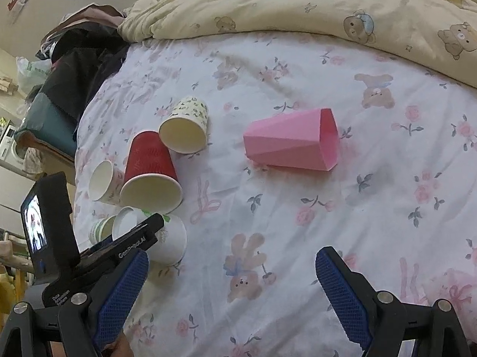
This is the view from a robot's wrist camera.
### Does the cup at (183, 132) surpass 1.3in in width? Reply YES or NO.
YES

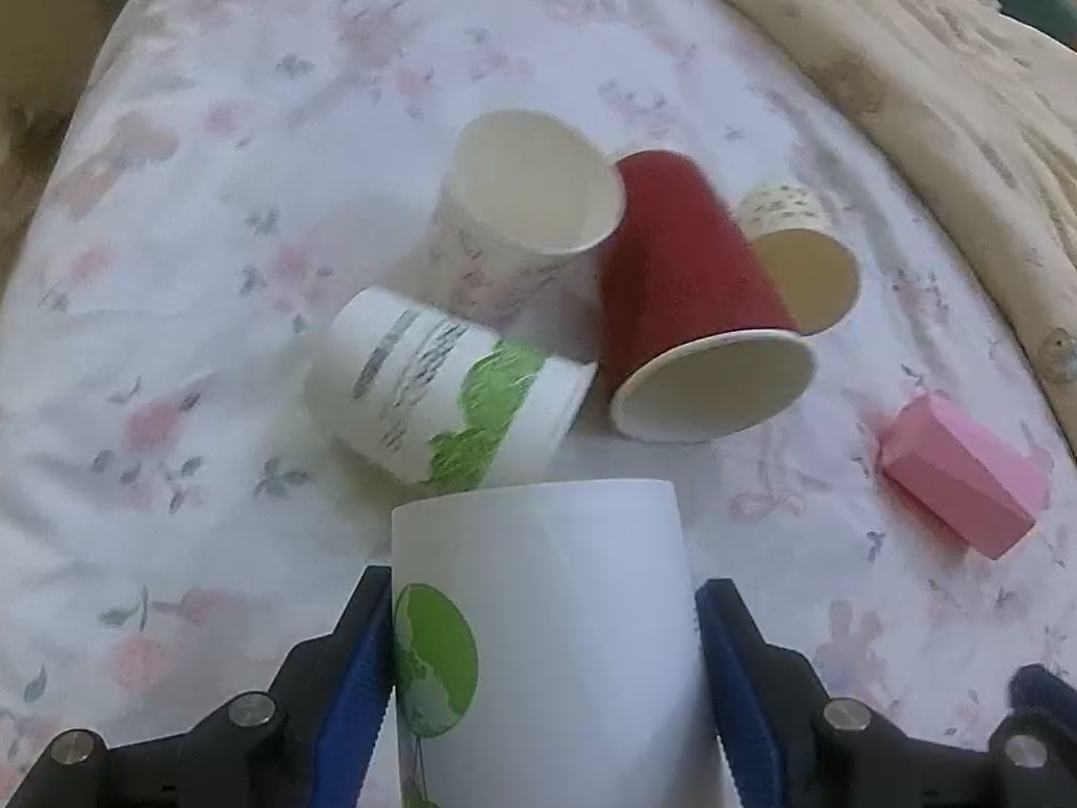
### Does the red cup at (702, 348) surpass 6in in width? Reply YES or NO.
NO

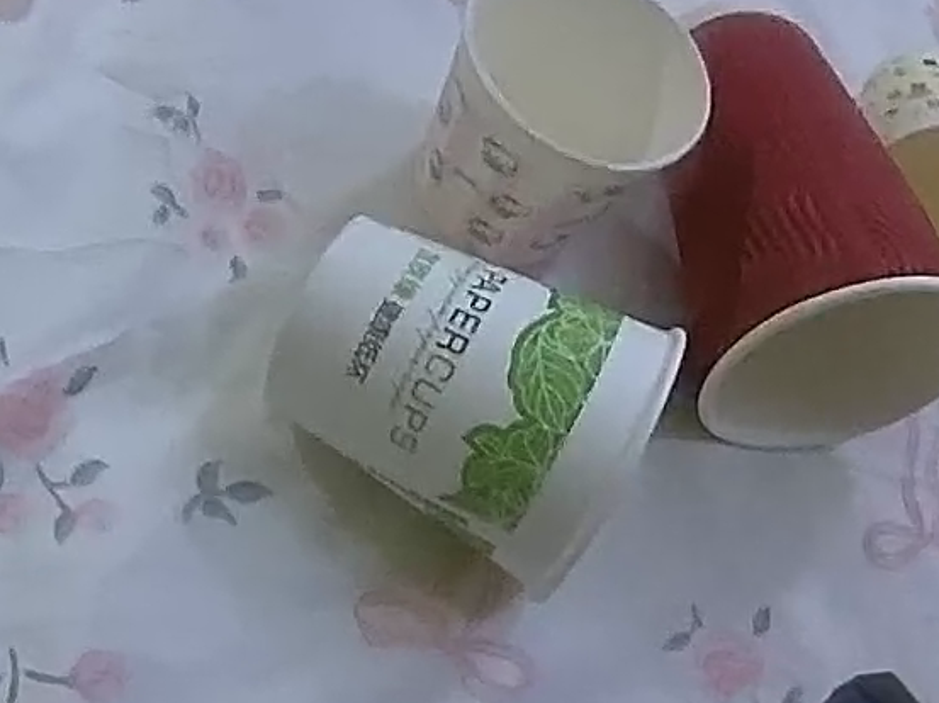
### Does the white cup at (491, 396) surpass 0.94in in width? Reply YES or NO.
YES

